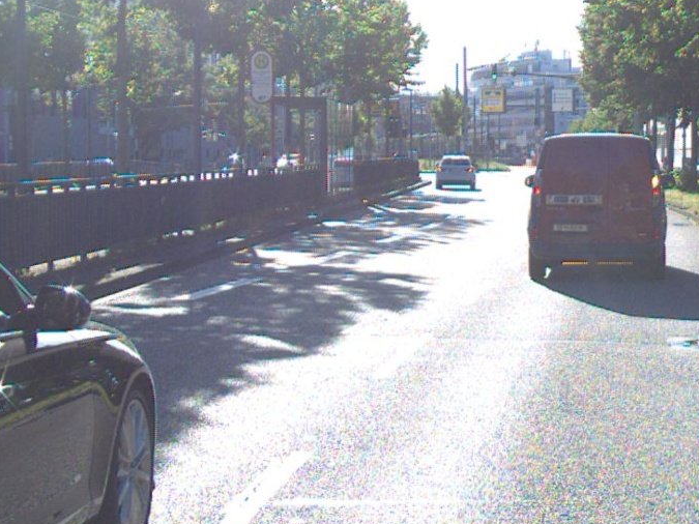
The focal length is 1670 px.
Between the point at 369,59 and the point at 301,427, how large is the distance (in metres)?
44.1

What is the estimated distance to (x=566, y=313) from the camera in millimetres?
17052

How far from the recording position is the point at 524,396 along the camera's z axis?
36.6 feet

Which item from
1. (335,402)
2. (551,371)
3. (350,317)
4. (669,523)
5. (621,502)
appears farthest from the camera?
(350,317)

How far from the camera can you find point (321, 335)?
49.0ft

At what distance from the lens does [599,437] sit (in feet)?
31.4

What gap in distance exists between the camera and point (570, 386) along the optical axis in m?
11.6

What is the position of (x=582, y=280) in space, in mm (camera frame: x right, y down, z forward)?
(2963, 237, 21230)

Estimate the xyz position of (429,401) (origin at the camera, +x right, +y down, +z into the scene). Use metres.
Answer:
(0.52, 0.86, 10.97)

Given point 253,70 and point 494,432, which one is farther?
point 253,70

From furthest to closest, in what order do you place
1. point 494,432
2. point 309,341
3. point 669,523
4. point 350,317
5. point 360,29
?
point 360,29 → point 350,317 → point 309,341 → point 494,432 → point 669,523

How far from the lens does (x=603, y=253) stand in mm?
19971

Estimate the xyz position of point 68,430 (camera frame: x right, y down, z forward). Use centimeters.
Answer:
(-91, 52, 574)

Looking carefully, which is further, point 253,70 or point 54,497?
point 253,70

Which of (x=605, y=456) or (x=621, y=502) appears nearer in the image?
(x=621, y=502)

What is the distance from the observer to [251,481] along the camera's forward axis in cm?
828

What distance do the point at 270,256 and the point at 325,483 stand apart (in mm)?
17833

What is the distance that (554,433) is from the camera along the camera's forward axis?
964cm

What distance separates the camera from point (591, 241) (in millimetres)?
20058

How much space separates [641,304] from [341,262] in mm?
7704

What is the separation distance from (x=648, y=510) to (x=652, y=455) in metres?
1.45

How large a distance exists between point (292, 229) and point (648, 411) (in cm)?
2289

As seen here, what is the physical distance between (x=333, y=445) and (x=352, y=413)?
1.26 metres
